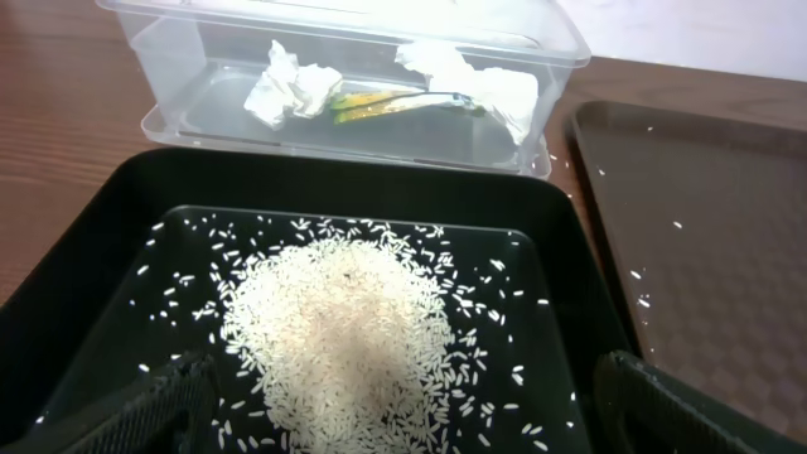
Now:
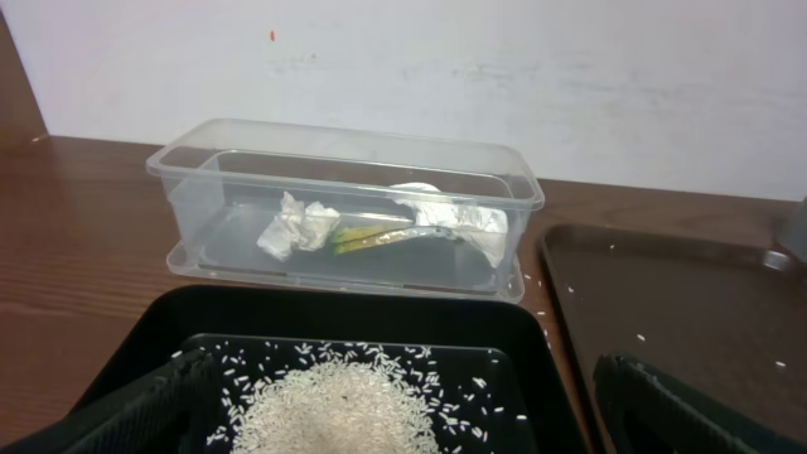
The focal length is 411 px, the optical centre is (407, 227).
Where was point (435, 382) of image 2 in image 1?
[448, 263]
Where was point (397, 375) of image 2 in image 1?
[406, 254]
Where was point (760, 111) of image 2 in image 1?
out of view
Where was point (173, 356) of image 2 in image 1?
[153, 228]
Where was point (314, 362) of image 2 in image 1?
[313, 239]
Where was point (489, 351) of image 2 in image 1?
[509, 233]
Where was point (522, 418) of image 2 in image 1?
[544, 302]
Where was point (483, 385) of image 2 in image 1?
[501, 267]
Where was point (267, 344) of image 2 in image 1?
[260, 219]
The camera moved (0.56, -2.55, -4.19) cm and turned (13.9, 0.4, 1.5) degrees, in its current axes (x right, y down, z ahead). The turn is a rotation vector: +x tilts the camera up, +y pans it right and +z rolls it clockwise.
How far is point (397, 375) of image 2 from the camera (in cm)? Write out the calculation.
Match in image 1: (406, 254)
Lens distortion: small
Without the rotation = (406, 254) rotated by (-13.9, -0.4, -1.5) degrees = (405, 358)
Parallax in y = 358 - 375 = -17 px
Pixels from centre = 358 - 227 = 131 px
Depth = (focal length · move down - pixels from centre · move ahead) / parallax = (411 · (-2.55) - 131 · (-4.19)) / (-17) = (-1048.05 - (-548.89)) / (-17) = -499.16 / (-17) = 29.4 cm
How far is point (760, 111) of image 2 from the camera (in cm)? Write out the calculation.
Match in image 1: out of view, so can't triangulate
Depth by eye ≈ 58.0 cm
